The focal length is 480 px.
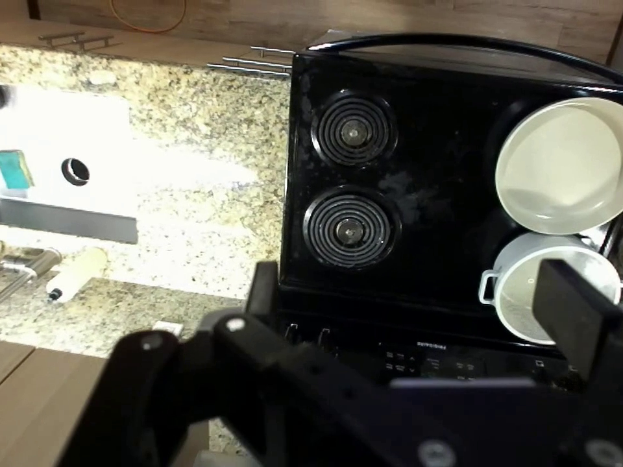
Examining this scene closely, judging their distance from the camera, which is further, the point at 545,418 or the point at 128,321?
the point at 128,321

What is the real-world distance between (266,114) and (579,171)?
692mm

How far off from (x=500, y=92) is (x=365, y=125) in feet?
0.93

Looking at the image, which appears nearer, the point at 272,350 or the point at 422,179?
the point at 272,350

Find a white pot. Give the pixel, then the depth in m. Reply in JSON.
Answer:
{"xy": [513, 278], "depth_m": 1.035}

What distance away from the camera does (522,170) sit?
1006 millimetres

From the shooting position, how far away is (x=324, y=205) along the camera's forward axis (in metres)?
1.12

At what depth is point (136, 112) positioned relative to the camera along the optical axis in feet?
3.75

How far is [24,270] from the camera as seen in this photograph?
51.23 inches

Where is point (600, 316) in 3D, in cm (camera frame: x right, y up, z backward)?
(7.7, -2.2, -12.5)

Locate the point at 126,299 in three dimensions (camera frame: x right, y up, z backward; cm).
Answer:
(-50.4, -18.0, -131.1)

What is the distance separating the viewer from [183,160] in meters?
1.18

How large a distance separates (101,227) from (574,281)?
1431 mm

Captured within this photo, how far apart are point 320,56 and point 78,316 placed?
0.88 m

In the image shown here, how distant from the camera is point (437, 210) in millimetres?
1095

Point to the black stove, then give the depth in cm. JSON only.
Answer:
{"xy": [423, 161], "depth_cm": 104.9}

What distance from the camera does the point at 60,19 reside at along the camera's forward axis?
6.405 ft

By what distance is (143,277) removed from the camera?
4.495 feet

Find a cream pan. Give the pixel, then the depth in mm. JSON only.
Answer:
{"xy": [575, 165], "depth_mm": 988}

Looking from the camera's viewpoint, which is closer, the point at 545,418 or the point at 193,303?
the point at 545,418
